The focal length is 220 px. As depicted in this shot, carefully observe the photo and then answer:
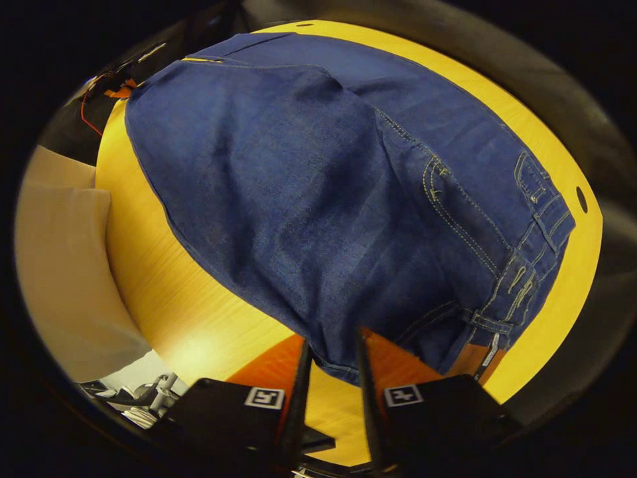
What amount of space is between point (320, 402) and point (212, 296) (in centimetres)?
14.3

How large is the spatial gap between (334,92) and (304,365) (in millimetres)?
243

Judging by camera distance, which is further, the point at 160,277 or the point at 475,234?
the point at 160,277

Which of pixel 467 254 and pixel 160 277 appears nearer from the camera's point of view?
pixel 467 254

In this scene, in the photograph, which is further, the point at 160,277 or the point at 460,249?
the point at 160,277

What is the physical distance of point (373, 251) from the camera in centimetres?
14.0

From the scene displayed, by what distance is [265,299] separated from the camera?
0.136 metres

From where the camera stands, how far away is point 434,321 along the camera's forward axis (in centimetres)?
12.3

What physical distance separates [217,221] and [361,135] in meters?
0.136

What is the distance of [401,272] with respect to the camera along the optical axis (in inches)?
5.33

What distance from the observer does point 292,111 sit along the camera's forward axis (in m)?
0.155

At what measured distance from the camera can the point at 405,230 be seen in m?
0.141

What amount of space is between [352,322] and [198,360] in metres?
0.166

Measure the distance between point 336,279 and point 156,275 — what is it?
0.184m

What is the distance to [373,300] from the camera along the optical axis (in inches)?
5.25

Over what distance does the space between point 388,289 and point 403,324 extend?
0.030m

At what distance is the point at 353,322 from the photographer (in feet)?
0.430

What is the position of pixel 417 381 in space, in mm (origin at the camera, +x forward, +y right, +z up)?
(67, 43, -73)

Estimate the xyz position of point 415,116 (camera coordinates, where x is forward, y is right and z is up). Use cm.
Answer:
(15.0, 8.6, 12.9)

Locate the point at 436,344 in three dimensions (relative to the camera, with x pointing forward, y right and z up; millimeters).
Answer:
(117, 84, -86)

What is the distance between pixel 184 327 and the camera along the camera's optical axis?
6.36 inches
